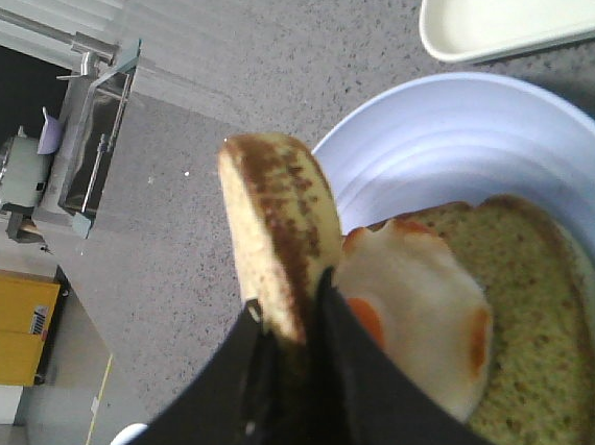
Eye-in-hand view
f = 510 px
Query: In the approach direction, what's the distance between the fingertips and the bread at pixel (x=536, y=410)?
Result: approx. 18 millimetres
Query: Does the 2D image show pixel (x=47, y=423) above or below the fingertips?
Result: below
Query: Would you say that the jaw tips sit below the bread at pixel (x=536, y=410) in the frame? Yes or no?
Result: no
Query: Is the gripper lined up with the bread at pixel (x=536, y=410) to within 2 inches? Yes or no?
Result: no
